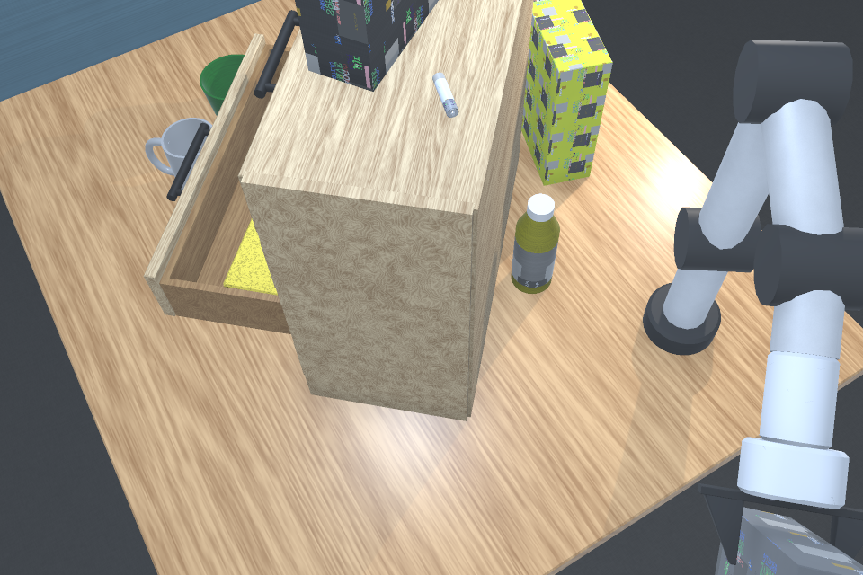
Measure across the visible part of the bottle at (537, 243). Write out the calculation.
True size ≈ 4.8 cm
Edges: (514, 240), (556, 246)
Apparent size = √((556 − 514)² + (246 − 240)²) = 42 px
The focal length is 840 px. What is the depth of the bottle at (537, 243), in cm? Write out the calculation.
Distance = focal length × true size ÷ apparent size = 840 × 4.8 ÷ 42 = 96.0 cm
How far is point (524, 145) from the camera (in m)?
1.18
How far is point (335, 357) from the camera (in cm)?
88.3
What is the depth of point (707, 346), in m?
0.99
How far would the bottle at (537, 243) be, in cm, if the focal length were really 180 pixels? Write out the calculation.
Distance = focal length × true size ÷ apparent size = 180 × 4.8 ÷ 42 = 20.6 cm
